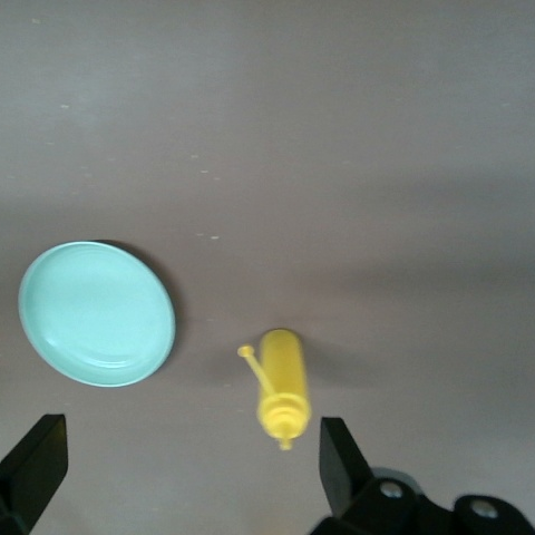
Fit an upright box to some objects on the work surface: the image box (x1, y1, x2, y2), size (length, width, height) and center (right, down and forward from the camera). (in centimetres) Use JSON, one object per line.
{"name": "yellow squeeze bottle", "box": [239, 329, 311, 450], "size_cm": [6.6, 4.7, 15.6], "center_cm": [0.9, 10.7, 46.7]}
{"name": "light blue plate", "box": [19, 242, 175, 387], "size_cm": [19.5, 19.1, 2.1], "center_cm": [-21.6, 6.1, 53.4]}

